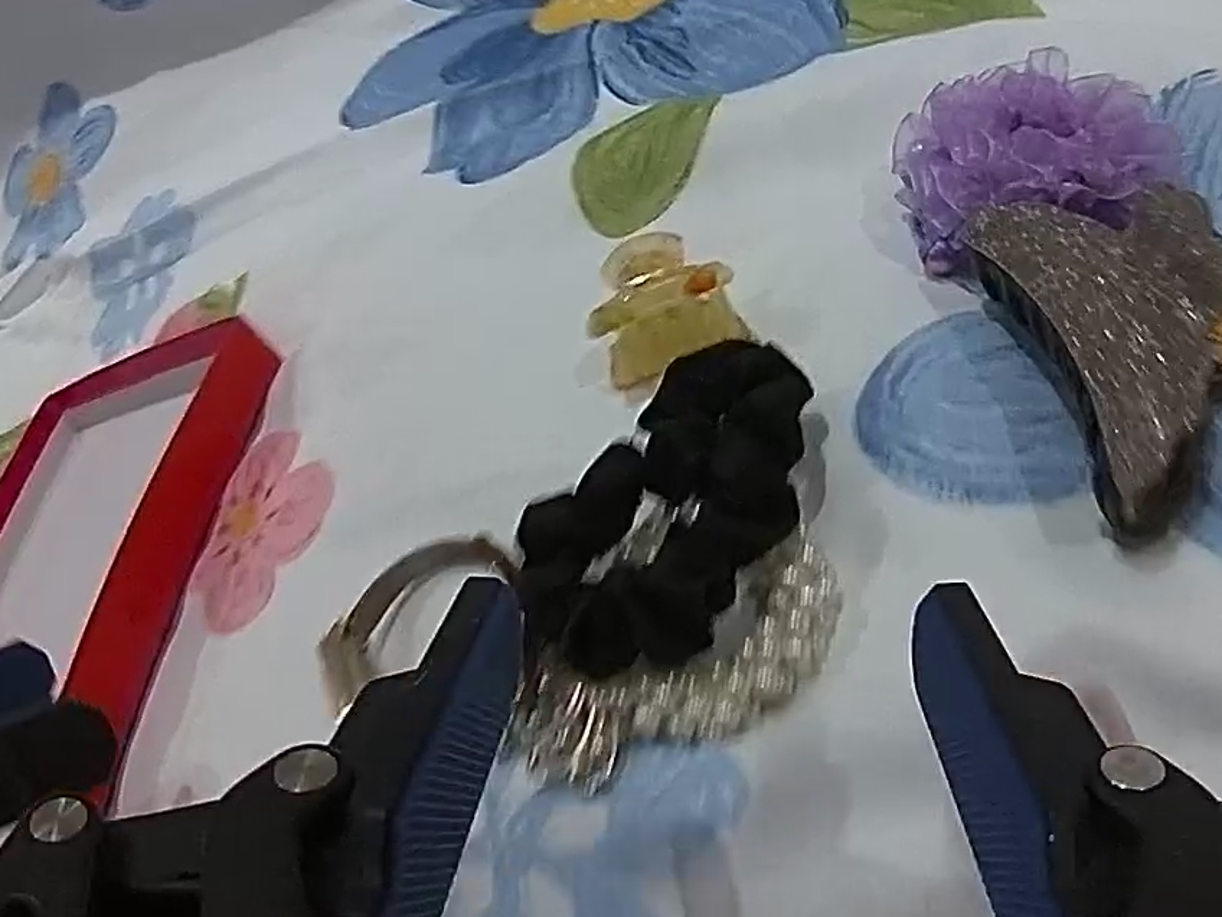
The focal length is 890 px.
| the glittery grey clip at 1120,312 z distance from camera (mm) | 176 |
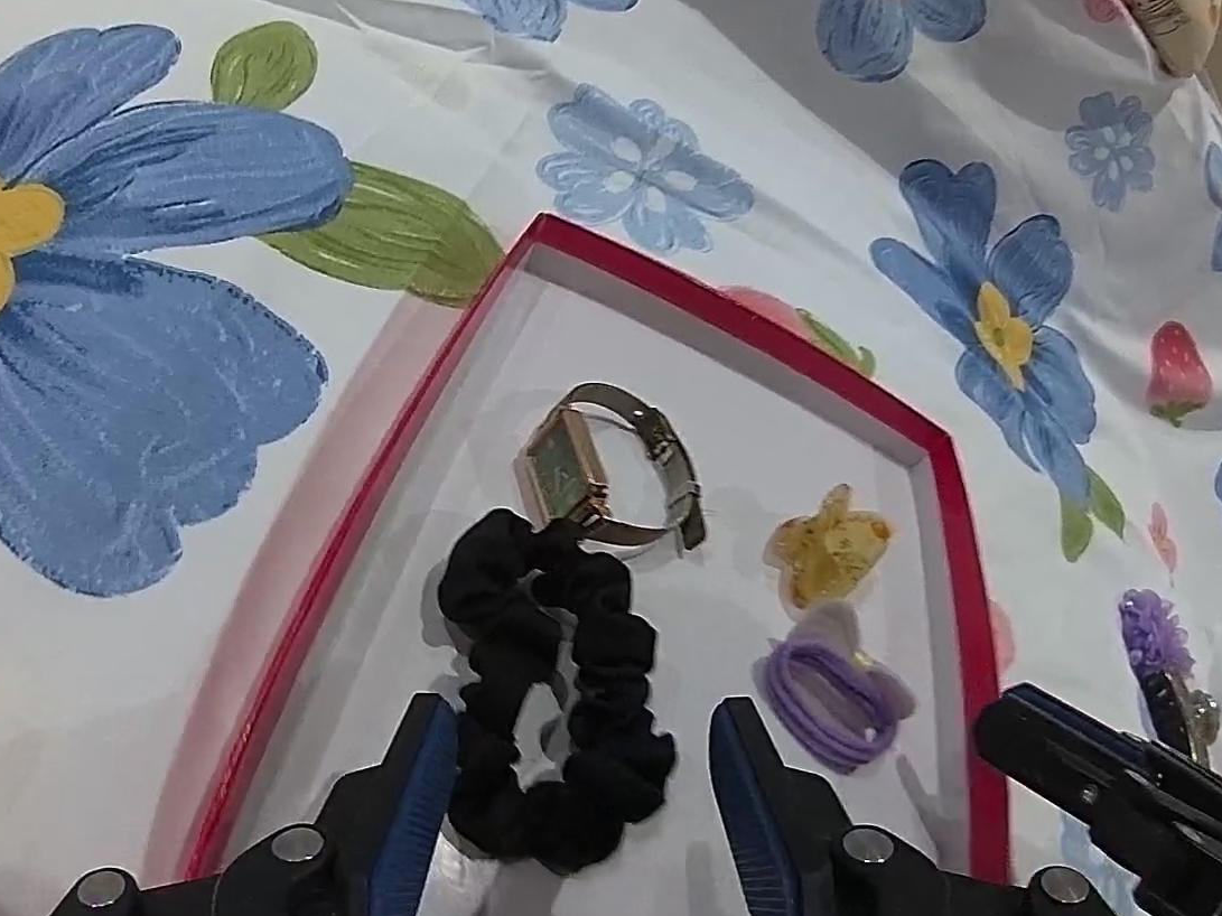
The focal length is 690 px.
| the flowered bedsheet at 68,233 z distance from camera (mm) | 157 |
